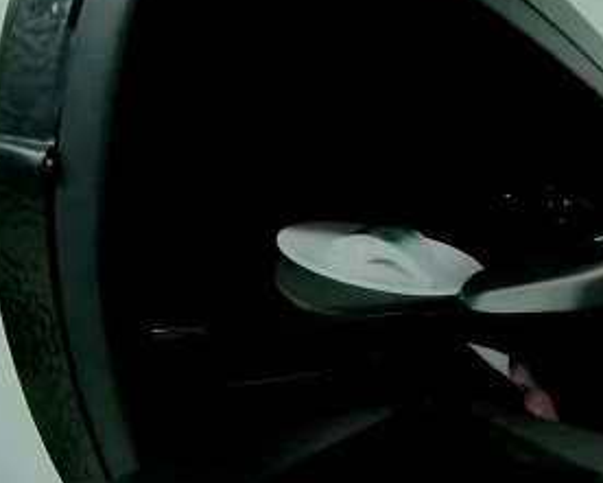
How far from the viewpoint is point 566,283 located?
109 mm

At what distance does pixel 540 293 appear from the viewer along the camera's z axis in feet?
0.381

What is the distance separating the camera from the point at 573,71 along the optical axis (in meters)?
0.112

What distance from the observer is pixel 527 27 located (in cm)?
9.9

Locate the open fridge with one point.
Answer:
(51, 123)

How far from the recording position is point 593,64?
11.3 centimetres

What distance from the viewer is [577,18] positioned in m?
0.102

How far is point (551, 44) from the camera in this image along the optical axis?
0.341ft
